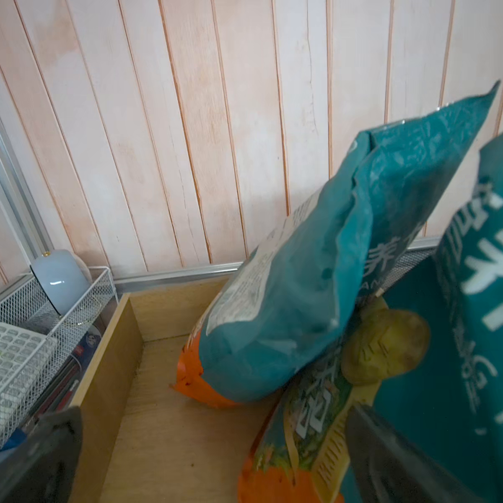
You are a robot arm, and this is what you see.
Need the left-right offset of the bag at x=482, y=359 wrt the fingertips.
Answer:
right by 3.4 inches
